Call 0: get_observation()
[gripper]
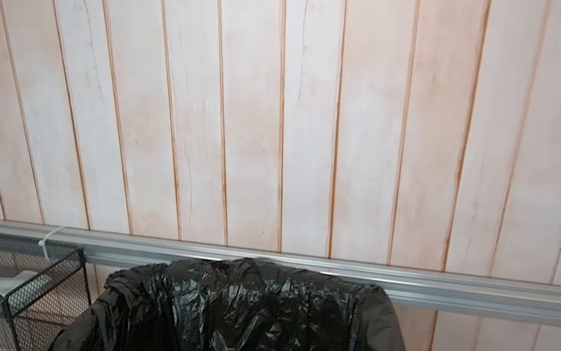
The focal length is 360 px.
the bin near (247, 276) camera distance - 39.9 centimetres
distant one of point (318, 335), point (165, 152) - Point (165, 152)
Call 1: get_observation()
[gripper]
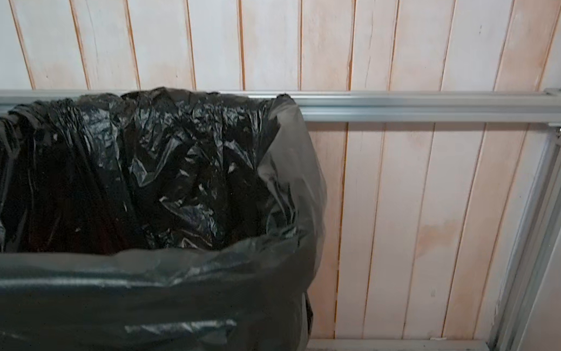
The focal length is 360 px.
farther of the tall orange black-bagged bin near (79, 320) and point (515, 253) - Point (515, 253)
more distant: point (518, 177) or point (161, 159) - Point (518, 177)
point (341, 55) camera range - 46.5 centimetres
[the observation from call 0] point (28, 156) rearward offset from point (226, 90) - 7.9 centimetres
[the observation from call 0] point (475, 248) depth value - 41.7 centimetres
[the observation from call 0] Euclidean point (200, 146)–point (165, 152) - 5.1 centimetres
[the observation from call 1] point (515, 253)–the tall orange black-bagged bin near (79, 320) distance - 59.6 centimetres
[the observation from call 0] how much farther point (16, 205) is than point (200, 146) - 7.9 centimetres
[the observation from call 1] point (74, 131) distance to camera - 40.7 centimetres
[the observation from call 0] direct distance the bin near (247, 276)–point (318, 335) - 9.9 centimetres
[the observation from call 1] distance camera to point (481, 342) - 59.3 centimetres
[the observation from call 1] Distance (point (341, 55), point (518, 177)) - 30.5 centimetres
